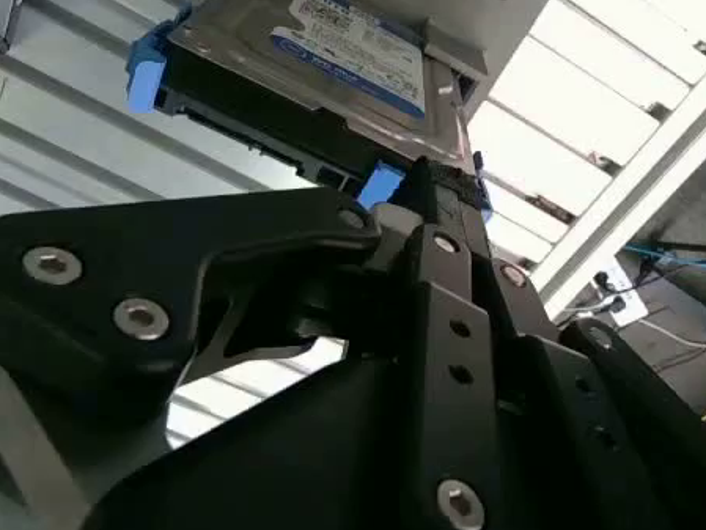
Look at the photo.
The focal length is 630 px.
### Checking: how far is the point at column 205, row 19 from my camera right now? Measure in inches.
7.5 inches.

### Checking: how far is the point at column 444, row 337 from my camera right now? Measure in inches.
3.6 inches.

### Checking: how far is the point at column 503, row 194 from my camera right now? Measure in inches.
14.5 inches.

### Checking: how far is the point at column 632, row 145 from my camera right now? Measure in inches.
13.4 inches.

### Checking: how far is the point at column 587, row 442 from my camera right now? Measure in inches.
3.1 inches.

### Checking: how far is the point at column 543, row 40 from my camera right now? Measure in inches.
12.3 inches.

